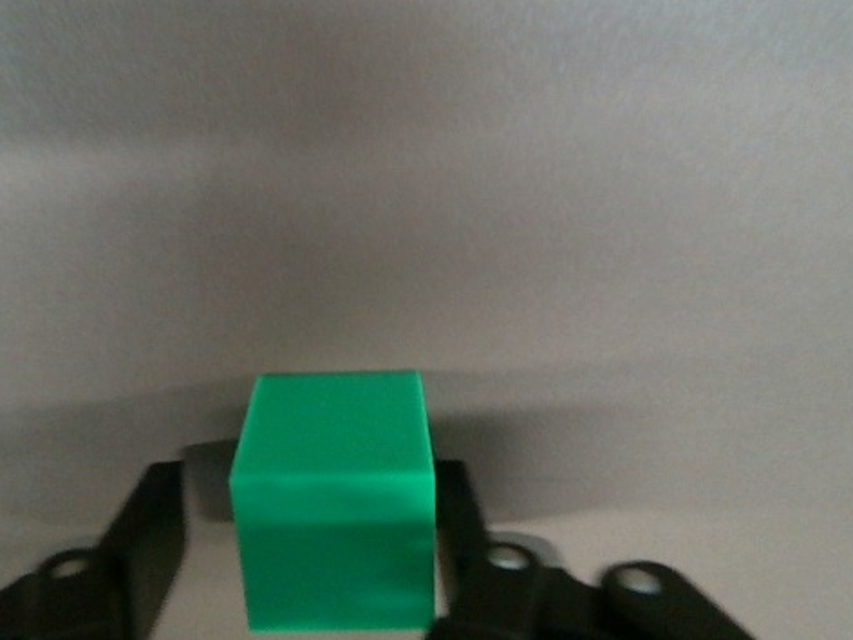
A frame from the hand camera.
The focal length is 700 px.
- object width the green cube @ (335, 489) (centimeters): 3
